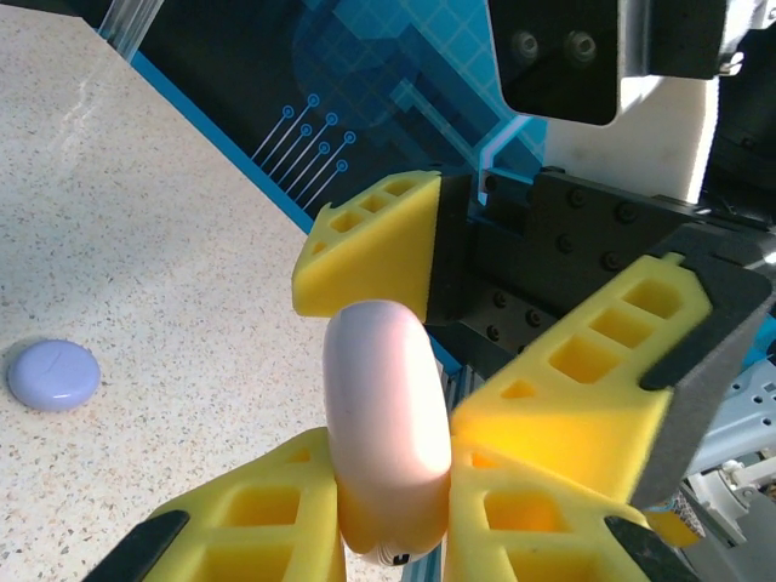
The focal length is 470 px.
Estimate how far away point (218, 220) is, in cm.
55.5
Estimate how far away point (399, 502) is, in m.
0.070
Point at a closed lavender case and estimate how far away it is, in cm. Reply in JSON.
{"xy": [52, 374], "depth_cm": 29.3}
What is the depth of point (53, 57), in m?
0.533
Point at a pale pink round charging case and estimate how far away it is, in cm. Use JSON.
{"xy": [382, 414], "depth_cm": 7.1}
